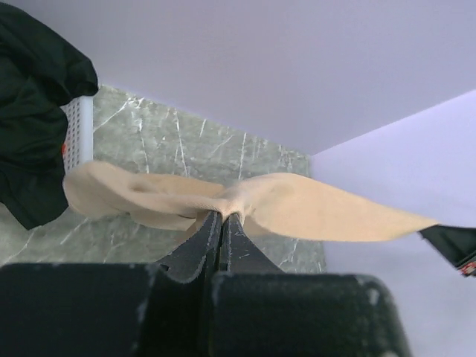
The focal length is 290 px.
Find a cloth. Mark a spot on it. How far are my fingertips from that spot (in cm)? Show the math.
Where the fingertips would meet: pixel (225, 215), depth ≈ 14.9 cm
Cloth: pixel (45, 74), depth ≈ 40.6 cm
Ahead = object depth - fingertip depth = 40.6 - 14.9 = 25.7 cm
Right of the fingertips ≈ -26.4 cm
Down from the fingertips ≈ -16.8 cm
Straight-line distance = √(ahead² + right² + down²) = √(25.7² + (-26.4)² + (-16.8)²) = 40.5 cm
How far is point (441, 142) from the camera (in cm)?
80.9
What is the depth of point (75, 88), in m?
0.454
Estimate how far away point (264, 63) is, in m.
0.614
